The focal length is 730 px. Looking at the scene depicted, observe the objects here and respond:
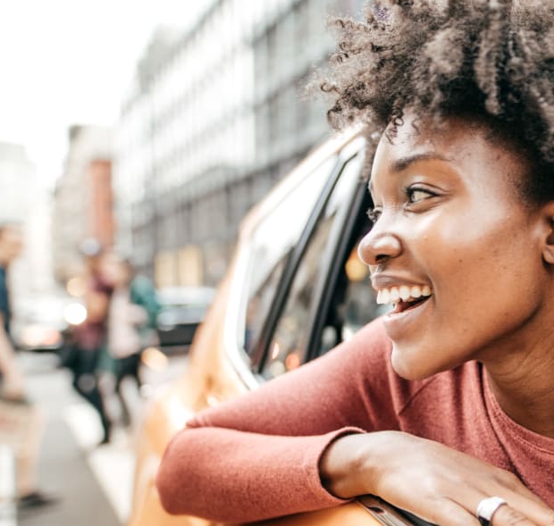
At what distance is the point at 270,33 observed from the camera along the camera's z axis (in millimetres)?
34779

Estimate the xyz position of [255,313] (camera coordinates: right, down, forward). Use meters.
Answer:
(-0.06, 0.15, 2.16)

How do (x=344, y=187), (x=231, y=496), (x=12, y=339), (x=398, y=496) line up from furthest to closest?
(x=12, y=339)
(x=344, y=187)
(x=231, y=496)
(x=398, y=496)

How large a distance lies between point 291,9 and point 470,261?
33014 millimetres

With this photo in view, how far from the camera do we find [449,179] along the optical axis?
105cm

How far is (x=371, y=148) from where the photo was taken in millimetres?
1403

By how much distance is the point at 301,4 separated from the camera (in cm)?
3131

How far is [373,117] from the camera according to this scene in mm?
1233

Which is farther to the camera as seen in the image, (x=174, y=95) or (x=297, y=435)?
(x=174, y=95)

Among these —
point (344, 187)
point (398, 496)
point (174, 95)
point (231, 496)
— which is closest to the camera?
point (398, 496)

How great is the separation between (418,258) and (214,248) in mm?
40461

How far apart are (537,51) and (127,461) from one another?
5.58 meters

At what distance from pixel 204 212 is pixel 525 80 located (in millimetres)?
42871

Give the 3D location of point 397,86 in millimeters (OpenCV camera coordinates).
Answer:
(188, -275, 1150)

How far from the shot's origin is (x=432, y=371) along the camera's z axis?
1.08 metres

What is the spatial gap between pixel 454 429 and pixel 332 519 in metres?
0.32

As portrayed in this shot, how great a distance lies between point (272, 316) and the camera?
208cm

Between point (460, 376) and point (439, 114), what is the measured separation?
493mm

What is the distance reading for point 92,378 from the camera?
21.2 feet

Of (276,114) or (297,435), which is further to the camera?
(276,114)

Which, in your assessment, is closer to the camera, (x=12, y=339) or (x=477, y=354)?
(x=477, y=354)

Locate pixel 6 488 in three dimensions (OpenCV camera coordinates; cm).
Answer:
(-193, 162, 520)

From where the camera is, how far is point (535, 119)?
39.7 inches
